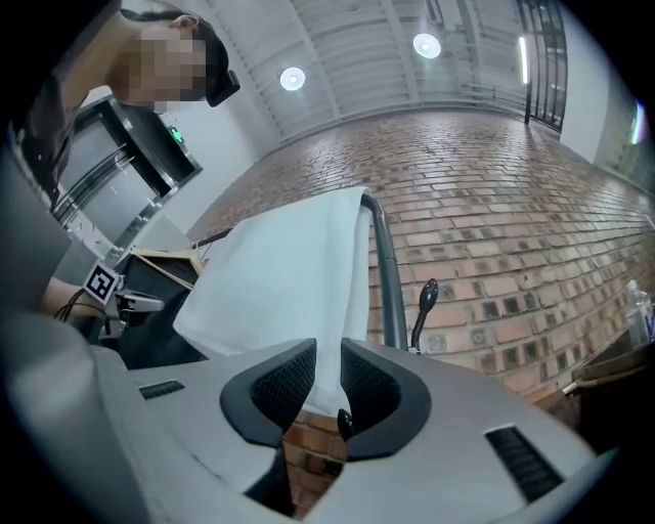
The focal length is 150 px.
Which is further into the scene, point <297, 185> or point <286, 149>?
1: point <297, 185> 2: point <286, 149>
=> 2
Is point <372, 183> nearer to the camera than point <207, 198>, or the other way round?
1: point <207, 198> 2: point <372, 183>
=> 2
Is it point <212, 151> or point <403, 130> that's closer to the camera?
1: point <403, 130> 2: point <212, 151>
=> 1
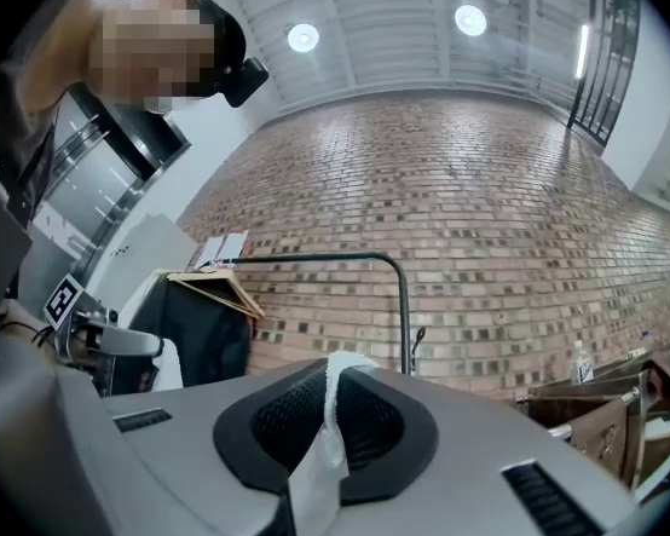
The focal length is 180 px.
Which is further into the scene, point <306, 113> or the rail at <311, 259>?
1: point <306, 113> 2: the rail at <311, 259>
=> 1
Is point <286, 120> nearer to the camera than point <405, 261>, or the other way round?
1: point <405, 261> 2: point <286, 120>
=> 1
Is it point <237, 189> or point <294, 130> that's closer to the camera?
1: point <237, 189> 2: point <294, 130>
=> 1
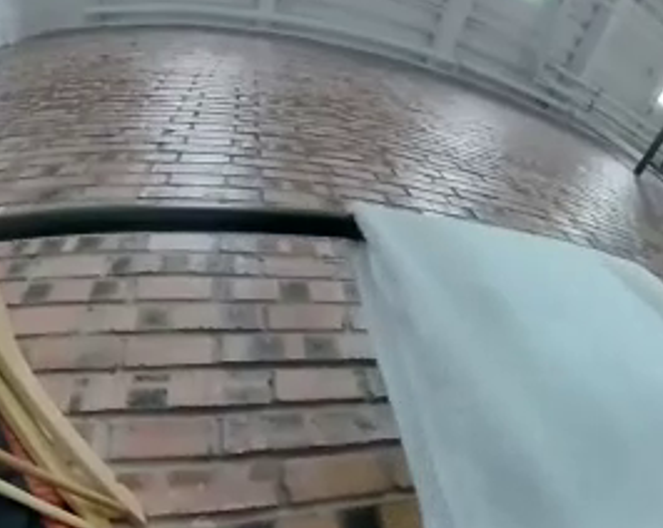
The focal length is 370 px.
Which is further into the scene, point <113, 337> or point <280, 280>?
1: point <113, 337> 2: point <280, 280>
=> 2
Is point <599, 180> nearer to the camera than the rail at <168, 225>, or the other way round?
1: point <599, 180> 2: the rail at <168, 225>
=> 2
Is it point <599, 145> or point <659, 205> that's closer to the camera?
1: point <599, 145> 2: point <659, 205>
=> 2
